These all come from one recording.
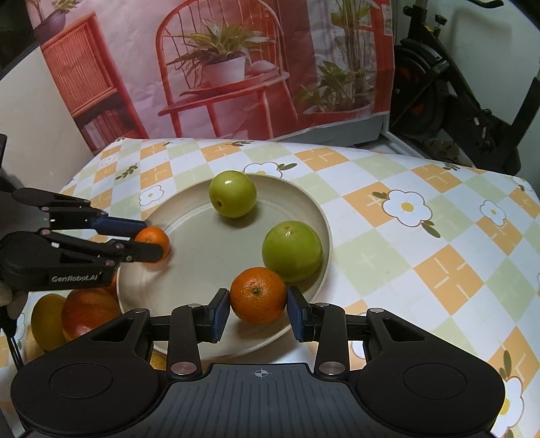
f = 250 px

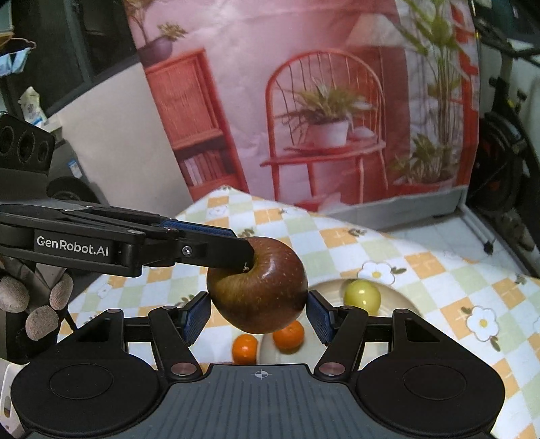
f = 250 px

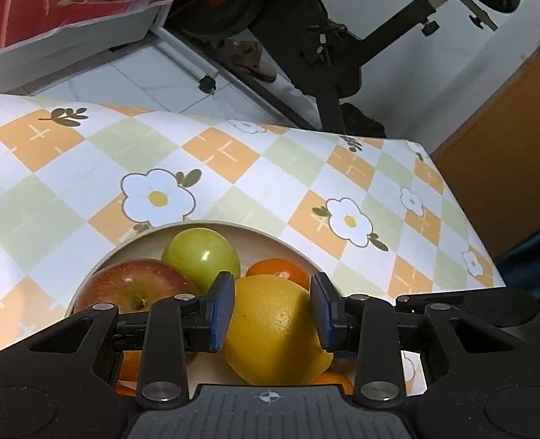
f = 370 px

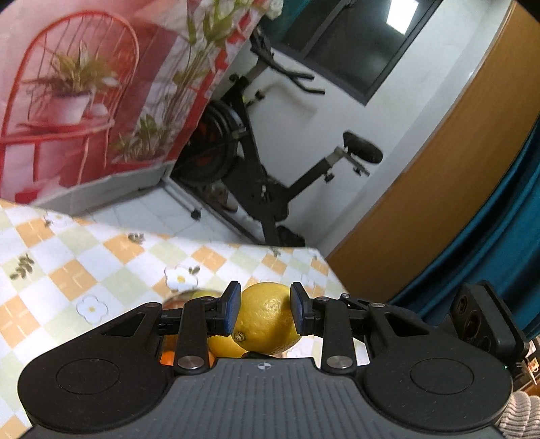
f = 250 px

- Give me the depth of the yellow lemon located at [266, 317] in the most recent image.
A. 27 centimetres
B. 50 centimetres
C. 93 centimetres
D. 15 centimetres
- D
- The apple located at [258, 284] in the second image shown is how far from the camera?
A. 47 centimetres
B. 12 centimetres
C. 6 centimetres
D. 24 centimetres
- B
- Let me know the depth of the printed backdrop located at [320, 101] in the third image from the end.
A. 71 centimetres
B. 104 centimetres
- A
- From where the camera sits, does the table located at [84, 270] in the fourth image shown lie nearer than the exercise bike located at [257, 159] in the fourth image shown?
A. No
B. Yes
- B
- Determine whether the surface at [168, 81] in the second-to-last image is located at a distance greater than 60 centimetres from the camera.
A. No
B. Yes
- B
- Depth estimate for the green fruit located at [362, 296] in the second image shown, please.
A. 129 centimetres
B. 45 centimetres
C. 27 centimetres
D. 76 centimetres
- C
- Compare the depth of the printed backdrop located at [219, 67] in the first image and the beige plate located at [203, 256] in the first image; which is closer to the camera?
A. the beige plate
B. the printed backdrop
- A
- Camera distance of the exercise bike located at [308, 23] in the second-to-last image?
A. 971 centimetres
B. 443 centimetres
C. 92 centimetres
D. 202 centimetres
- C
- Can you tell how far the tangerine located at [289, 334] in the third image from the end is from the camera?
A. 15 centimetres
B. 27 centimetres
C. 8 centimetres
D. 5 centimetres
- B
